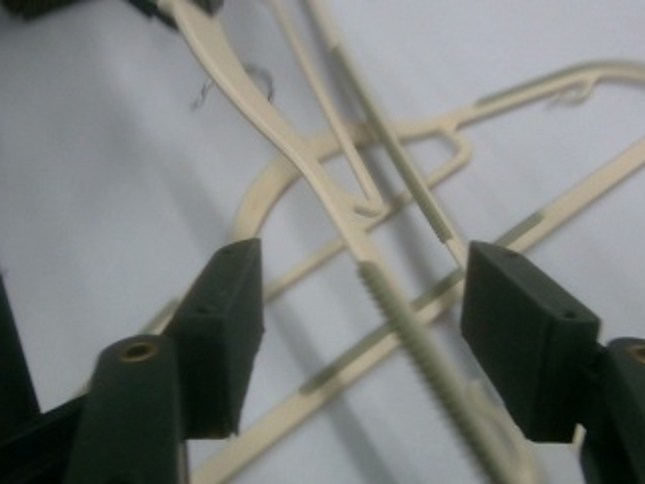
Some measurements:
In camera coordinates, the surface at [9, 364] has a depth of 11.1 inches.
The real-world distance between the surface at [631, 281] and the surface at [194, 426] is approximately 8.7 inches.
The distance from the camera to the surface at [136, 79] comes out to 11.7 inches.
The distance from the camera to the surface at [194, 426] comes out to 2.9 inches.
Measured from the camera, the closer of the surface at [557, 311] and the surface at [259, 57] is the surface at [557, 311].
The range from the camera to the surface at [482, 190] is 9.4 inches.
